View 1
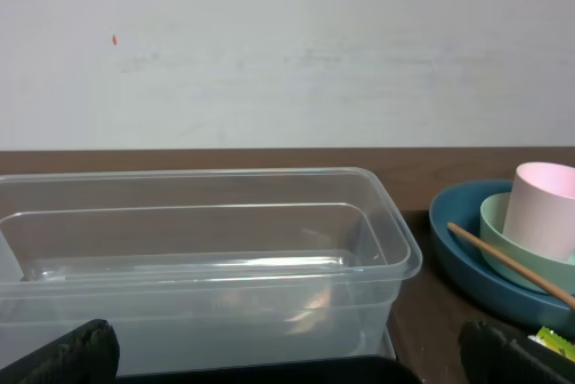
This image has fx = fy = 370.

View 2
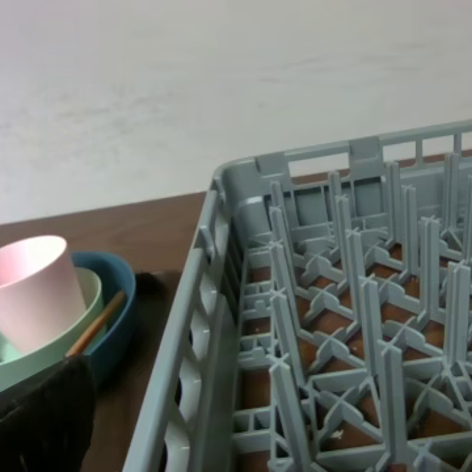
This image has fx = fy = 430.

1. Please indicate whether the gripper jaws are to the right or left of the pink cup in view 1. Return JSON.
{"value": "left"}
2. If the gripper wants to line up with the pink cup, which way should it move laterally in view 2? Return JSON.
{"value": "left"}
